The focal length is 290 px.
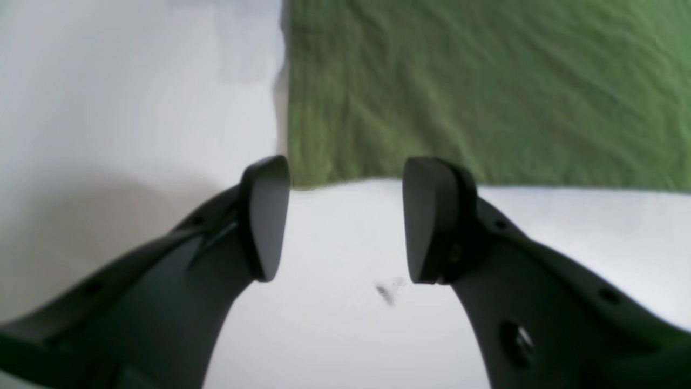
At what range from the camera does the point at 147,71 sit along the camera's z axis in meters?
0.195

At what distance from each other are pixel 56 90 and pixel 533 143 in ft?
1.065

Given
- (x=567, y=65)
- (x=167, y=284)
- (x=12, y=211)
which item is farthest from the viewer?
(x=567, y=65)

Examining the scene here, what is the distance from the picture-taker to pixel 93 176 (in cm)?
17.3

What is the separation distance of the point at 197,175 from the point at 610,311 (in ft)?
0.631

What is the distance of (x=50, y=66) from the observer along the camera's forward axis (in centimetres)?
19.0

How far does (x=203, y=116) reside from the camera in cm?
19.0

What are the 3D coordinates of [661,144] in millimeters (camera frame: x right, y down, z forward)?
(245, -42, 227)

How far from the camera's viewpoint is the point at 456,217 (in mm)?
80

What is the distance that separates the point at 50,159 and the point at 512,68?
321mm

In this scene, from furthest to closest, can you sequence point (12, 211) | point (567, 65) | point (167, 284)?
point (567, 65)
point (12, 211)
point (167, 284)

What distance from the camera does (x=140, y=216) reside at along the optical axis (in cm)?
17.0

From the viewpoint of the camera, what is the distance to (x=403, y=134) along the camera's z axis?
0.200 m

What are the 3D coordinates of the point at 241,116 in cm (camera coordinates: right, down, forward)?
(-7.2, -5.3, 19.2)

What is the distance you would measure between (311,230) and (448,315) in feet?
0.316

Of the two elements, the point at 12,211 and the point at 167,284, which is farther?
the point at 12,211

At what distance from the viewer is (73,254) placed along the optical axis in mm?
160

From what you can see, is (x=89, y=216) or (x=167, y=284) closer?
(x=167, y=284)

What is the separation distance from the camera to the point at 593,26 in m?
0.251

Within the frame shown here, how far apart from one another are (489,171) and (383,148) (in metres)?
0.075

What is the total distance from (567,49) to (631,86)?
6.1cm

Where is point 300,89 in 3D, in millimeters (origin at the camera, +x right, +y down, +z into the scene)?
(-35, -74, 200)
